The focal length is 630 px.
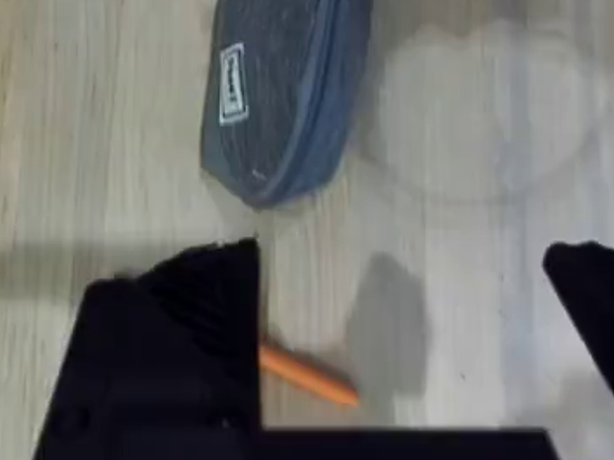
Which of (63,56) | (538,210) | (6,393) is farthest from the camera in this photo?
(538,210)

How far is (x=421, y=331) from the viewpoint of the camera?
365 millimetres

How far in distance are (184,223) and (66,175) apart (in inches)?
2.67

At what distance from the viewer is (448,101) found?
38.6 centimetres

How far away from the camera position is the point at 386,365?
0.36 m

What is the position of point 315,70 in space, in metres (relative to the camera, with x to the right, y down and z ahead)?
(0.003, -0.068, 0.267)

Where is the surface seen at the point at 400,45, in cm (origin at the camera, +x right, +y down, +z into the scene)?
(5.6, -11.2, 38.3)

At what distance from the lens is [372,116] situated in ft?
1.23

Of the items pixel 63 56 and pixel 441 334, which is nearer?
pixel 63 56

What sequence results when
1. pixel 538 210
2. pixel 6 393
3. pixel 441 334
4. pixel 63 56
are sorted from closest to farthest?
pixel 6 393
pixel 63 56
pixel 441 334
pixel 538 210

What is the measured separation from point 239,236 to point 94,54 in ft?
0.42

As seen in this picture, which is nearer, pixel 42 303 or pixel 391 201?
pixel 42 303

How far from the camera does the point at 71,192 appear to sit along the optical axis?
1.075ft

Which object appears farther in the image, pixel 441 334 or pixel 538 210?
pixel 538 210

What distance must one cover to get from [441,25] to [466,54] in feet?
0.08

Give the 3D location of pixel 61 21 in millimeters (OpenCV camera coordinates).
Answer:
(-136, -115, 336)

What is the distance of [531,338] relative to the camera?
381mm

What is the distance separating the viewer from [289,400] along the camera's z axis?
34.3 centimetres

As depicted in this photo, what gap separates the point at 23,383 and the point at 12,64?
0.551ft

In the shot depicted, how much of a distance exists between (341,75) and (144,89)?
127 mm

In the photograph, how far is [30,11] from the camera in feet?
1.09

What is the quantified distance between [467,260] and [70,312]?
22.5cm

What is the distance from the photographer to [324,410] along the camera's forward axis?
1.137 feet
